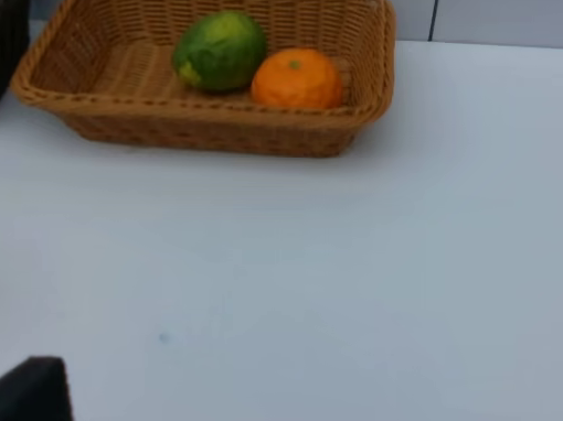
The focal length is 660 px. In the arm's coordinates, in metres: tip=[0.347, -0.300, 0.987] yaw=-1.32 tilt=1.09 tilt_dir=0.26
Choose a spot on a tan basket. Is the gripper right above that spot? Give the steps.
Tan basket: at (205, 131)
Spot straight below the gripper: below the image
Gap right in the image ≈ -0.086 m
Gap up in the image ≈ 0.341 m
Image right, in the arm's axes = (cos(yaw), sin(yaw)) = (cos(-1.32), sin(-1.32)) = (0.248, -0.969)
Image up, in the arm's axes = (-sin(yaw), cos(yaw)) = (0.969, 0.248)
Move = gap right × image right + gap up × image up = -0.086 × (0.248, -0.969) + 0.341 × (0.969, 0.248) = (0.309, 0.168) m
Goal = tip + move = (0.347, -0.300) + (0.309, 0.168) = (0.656, -0.132) m
Length of the move = √(0.309² + 0.168²) = 0.352 m
Lined up (within 0.02 m)? 0.352 ≥ 0.02, so no
